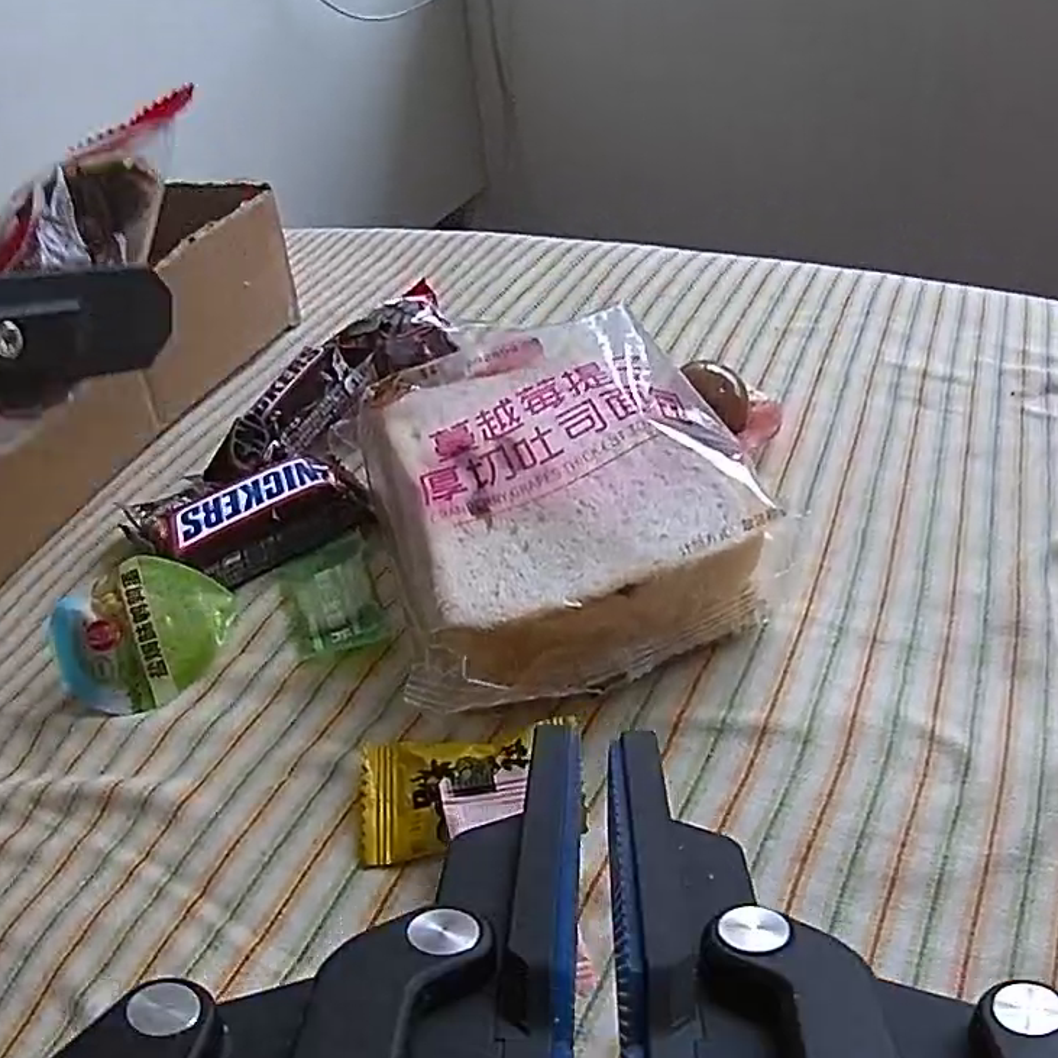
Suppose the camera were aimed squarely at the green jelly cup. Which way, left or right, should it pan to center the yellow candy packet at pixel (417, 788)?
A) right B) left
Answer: A)
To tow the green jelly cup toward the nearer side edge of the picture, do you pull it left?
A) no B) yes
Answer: B)
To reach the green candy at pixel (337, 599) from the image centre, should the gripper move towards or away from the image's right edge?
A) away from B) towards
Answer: A)
